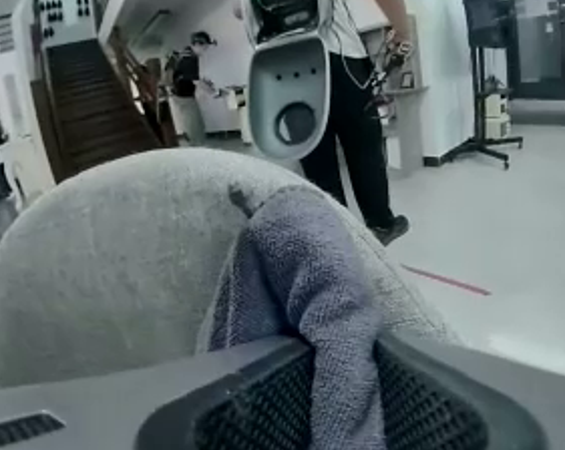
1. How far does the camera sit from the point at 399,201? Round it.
2.01 meters
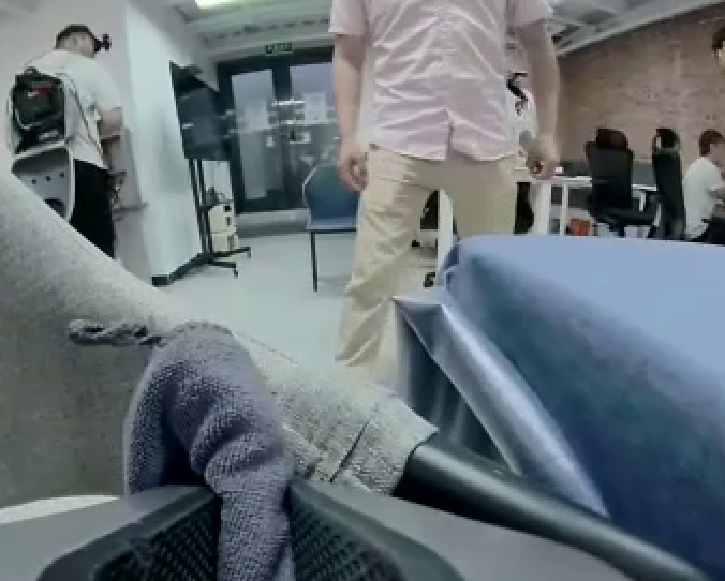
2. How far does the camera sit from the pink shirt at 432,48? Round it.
0.69 meters
